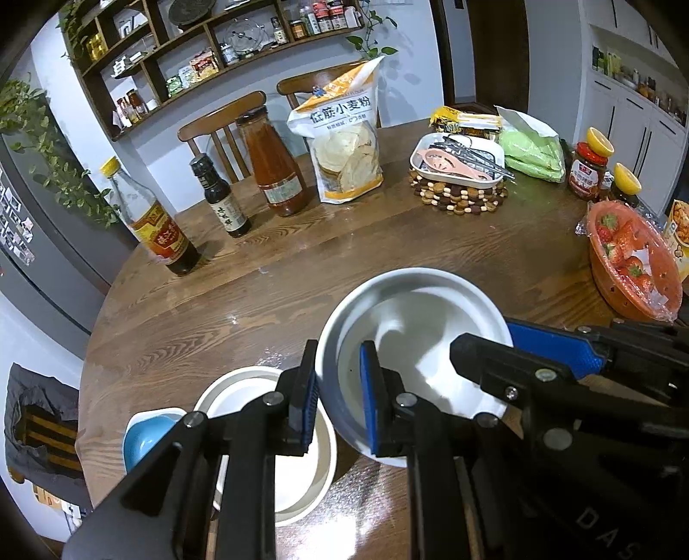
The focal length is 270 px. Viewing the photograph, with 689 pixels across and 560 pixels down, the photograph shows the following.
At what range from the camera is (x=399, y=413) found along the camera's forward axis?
0.07 meters

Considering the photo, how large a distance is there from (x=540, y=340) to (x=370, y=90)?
39.3 centimetres

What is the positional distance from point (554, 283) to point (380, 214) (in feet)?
0.87

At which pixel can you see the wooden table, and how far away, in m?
(302,276), 0.346 m

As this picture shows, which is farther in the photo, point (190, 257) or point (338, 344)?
point (190, 257)

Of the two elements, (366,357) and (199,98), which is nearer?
(366,357)

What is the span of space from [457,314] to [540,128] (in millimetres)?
404

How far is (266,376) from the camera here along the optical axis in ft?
0.68

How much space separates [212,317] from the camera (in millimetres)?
340

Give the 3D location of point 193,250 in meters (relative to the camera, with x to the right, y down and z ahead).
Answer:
(-0.275, -0.057, 0.416)

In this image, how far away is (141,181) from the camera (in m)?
1.01

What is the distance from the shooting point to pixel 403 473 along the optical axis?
184 mm

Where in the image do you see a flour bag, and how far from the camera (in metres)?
(345, 142), 0.347 metres

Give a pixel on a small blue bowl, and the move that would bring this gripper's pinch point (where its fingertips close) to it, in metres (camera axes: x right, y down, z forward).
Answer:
(147, 435), offset (-0.253, 0.161, 0.091)

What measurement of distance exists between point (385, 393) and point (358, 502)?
183 millimetres

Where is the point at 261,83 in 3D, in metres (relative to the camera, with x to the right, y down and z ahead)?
(-0.416, -0.972, 0.978)

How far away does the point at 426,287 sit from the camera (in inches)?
4.71

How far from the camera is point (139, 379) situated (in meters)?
0.30

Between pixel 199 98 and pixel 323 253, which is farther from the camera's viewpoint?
pixel 199 98

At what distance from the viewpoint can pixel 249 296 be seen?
1.135ft
